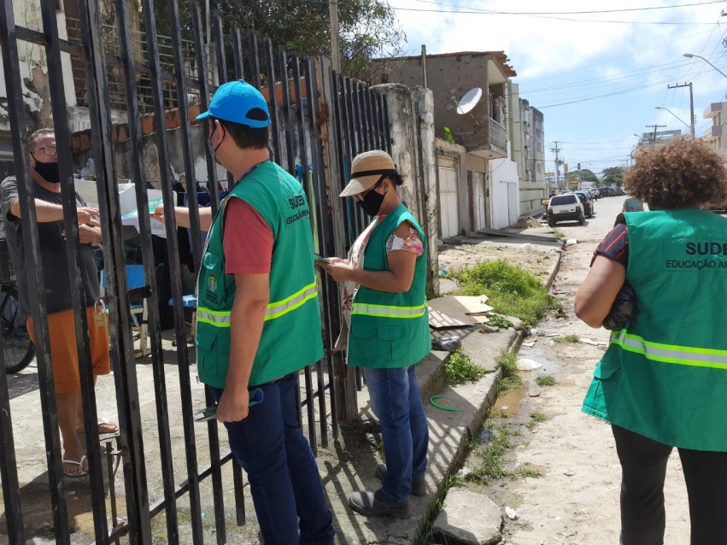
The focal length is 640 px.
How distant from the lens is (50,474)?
6.23ft

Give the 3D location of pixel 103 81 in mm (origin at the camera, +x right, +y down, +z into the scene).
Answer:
(-850, -625, 2083)

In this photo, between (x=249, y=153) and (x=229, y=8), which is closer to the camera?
(x=249, y=153)

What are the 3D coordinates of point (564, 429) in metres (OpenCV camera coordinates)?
(1.50, 1.17, 4.78)

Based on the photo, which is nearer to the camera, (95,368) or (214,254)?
(214,254)

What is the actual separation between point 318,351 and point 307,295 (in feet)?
0.74

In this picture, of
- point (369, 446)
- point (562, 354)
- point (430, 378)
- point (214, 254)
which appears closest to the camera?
point (214, 254)

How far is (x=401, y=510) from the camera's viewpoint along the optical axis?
3.04 m

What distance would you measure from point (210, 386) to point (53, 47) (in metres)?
1.19

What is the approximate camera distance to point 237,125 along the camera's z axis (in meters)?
2.16

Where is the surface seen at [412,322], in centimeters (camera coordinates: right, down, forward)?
(23, 24, 302)

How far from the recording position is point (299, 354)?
2.30 meters

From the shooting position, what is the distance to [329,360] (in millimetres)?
3663

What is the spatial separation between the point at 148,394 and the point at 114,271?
3173 mm

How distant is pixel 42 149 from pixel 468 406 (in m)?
3.30

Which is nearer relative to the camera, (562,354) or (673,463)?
(673,463)

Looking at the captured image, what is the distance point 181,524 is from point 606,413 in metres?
1.95

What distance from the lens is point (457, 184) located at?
21.3 m

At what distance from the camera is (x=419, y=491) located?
10.8ft

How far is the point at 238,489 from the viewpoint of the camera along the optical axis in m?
2.77

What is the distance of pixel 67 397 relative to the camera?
11.1 ft

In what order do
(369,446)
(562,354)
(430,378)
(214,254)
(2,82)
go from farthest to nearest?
(2,82) → (562,354) → (430,378) → (369,446) → (214,254)

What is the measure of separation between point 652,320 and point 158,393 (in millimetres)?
1783
